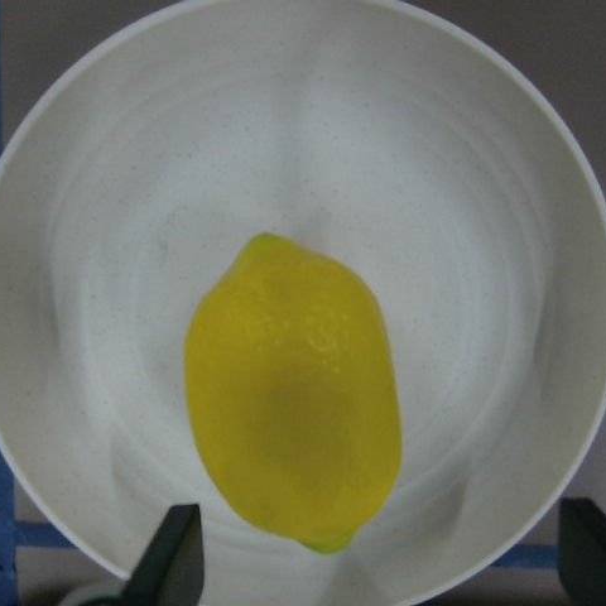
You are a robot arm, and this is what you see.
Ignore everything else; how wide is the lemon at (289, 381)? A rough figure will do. 55mm
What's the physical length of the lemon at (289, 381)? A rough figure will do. 88mm
